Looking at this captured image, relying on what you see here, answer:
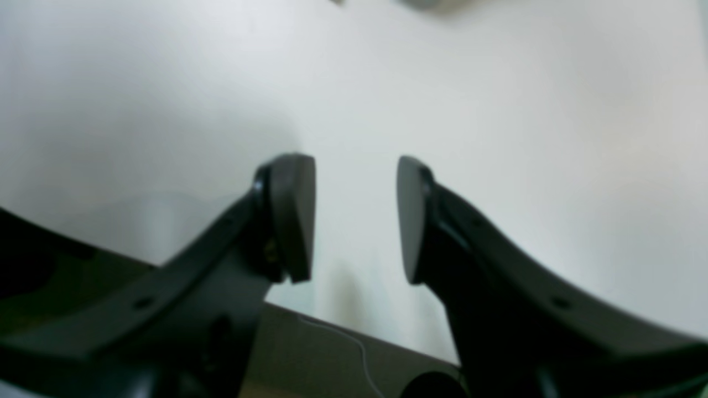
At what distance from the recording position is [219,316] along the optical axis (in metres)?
0.07

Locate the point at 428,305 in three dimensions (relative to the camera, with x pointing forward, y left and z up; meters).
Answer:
(0.175, -0.043, -0.061)

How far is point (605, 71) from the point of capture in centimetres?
18.3

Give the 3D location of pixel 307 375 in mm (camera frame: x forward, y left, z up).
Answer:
(900, 142, -523)

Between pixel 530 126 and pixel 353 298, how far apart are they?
0.14m

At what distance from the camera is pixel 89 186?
0.15 metres

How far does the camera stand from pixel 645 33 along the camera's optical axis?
186 mm

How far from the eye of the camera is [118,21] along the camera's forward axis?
0.15 m

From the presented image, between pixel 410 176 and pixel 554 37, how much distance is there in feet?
0.52

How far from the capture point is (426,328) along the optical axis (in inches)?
6.91

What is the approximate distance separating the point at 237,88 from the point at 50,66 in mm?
93

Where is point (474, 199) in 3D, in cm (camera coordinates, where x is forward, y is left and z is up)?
(17.7, -7.0, 0.0)

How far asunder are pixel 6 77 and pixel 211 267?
184 millimetres

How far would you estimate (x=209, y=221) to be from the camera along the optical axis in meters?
0.16

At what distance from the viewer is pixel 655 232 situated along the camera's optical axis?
0.619 feet

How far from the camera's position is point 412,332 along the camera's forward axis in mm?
175

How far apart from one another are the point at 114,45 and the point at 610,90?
0.28 metres

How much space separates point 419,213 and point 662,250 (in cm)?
20.7
